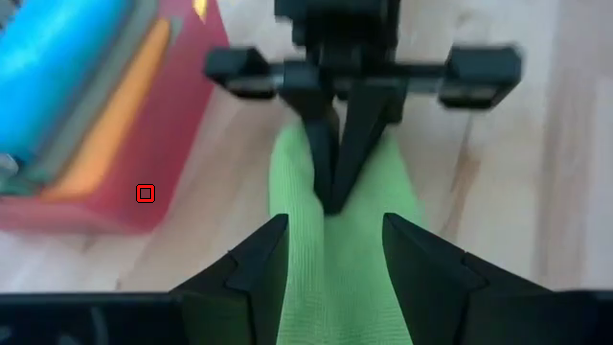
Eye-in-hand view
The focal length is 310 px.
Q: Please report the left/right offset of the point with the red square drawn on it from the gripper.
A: 131 mm left
